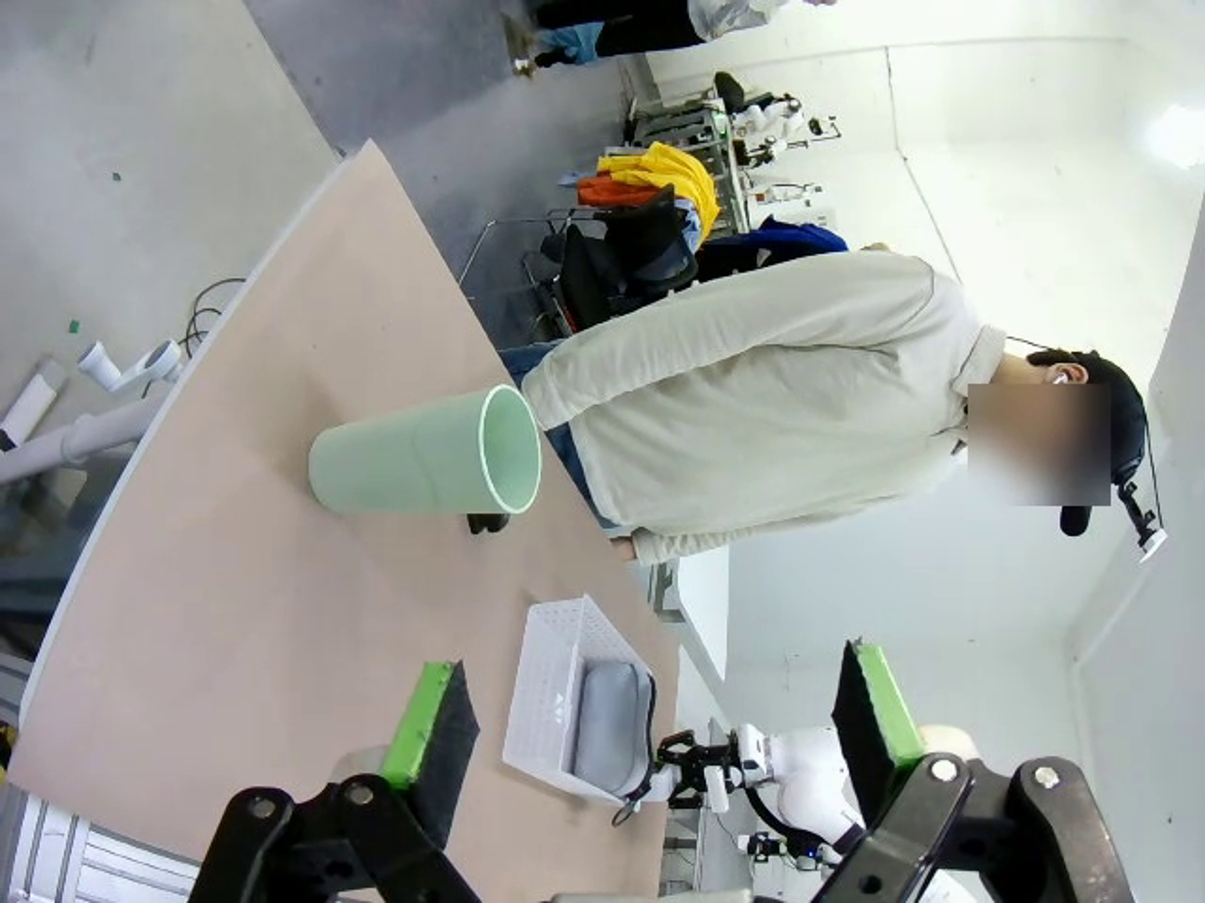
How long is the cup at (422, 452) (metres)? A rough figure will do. 0.18
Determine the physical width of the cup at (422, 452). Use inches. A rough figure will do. 3
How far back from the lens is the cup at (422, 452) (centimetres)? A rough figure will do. 43
